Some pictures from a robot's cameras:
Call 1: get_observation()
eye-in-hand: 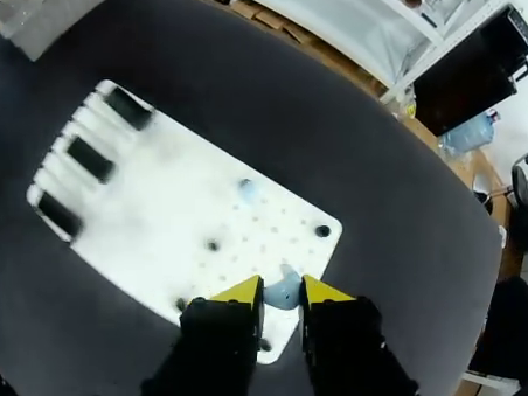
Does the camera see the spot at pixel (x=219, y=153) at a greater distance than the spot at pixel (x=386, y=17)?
no
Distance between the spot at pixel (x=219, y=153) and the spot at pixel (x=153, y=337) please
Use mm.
approximately 184mm
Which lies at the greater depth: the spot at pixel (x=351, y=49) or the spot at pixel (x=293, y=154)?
the spot at pixel (x=351, y=49)
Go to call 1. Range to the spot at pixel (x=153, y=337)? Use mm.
approximately 184mm
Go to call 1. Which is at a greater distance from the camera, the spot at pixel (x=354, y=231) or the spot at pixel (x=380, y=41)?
the spot at pixel (x=380, y=41)
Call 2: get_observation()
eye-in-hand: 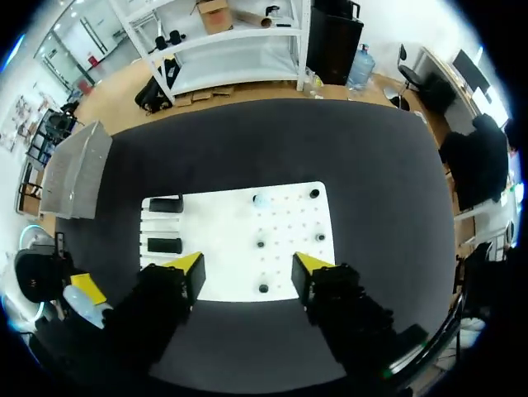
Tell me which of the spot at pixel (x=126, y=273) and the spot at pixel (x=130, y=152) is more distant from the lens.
the spot at pixel (x=130, y=152)
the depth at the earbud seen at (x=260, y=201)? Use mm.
approximately 237mm
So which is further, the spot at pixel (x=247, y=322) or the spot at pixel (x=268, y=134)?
the spot at pixel (x=268, y=134)
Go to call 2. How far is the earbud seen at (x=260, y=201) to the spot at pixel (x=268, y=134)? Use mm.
approximately 117mm
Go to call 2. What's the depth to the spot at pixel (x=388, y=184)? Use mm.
approximately 238mm
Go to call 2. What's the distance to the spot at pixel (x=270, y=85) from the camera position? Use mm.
approximately 1293mm
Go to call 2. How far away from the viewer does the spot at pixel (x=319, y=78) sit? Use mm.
approximately 1201mm
